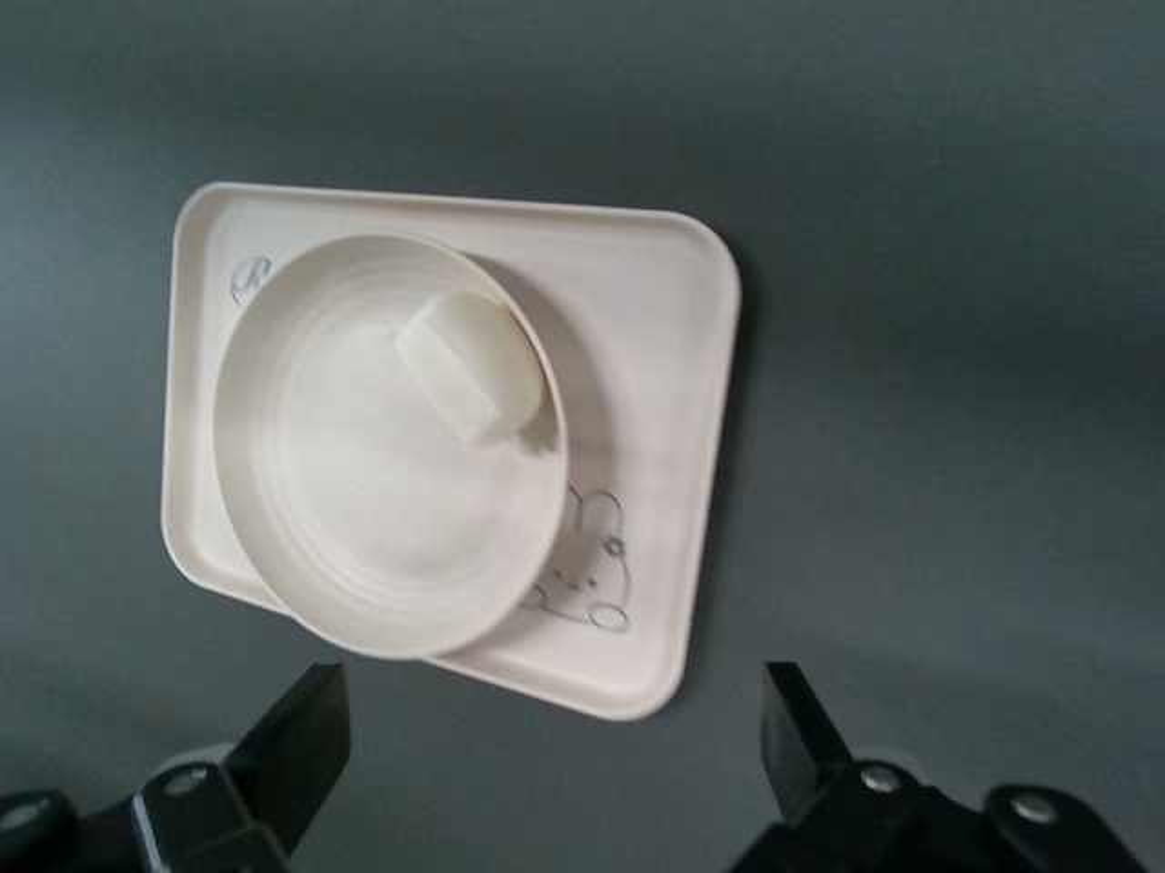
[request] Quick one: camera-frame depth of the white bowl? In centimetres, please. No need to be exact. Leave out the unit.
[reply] 36
